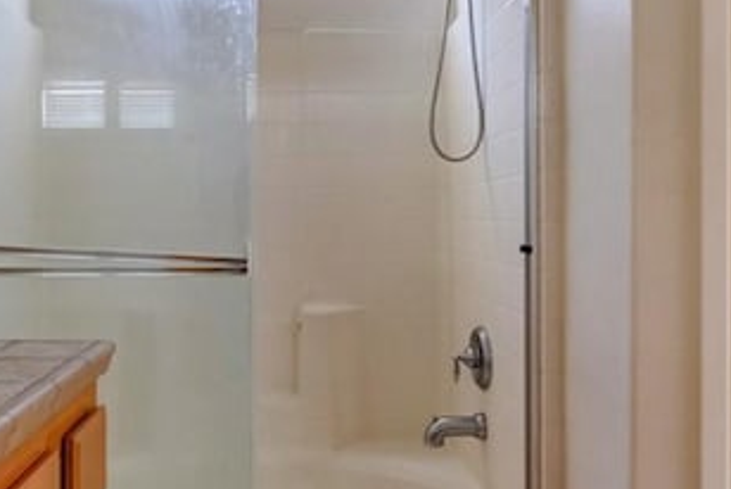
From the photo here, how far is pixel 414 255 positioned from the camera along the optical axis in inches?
94.5

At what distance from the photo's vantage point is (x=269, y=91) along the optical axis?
2344mm

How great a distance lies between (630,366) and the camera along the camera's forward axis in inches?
46.0

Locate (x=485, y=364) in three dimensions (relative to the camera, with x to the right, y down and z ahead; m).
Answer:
(0.30, 0.31, 1.82)

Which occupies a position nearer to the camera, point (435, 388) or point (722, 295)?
point (722, 295)

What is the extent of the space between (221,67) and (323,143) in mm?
629

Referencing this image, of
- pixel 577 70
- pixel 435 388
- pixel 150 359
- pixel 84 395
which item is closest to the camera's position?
pixel 84 395

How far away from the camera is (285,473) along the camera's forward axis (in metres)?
2.22

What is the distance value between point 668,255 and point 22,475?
39.2 inches

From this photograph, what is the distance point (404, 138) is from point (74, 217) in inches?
45.4

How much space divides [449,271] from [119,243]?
3.52ft

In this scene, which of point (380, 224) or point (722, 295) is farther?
point (380, 224)

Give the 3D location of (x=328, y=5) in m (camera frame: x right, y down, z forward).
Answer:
(-0.14, -0.84, 2.34)

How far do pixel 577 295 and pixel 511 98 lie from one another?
0.54 metres

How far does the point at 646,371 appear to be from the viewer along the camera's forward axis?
1160 millimetres

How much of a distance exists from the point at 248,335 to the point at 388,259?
0.74 m

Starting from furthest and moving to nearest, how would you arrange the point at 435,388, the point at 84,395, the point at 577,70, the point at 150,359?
the point at 435,388 → the point at 150,359 → the point at 577,70 → the point at 84,395

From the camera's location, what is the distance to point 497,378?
68.8 inches

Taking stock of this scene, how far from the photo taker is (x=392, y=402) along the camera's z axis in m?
2.36

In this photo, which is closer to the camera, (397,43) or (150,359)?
(150,359)

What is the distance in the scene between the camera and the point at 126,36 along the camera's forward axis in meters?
1.81

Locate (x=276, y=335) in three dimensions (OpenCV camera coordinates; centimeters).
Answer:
(-32, 31, 234)

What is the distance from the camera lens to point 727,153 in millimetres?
1136
